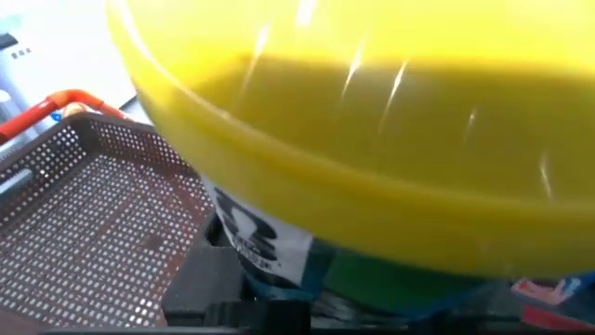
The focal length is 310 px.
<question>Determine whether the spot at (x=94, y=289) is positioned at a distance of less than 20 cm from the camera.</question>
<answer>No</answer>
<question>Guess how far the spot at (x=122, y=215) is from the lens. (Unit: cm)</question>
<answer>~47.2 cm</answer>
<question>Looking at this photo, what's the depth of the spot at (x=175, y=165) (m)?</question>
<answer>~0.521 m</answer>
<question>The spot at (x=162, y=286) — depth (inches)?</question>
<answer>~16.0 in</answer>
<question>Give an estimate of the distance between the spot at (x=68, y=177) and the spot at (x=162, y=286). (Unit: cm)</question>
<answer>~27.3 cm</answer>
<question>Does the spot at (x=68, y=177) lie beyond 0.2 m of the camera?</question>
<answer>Yes</answer>
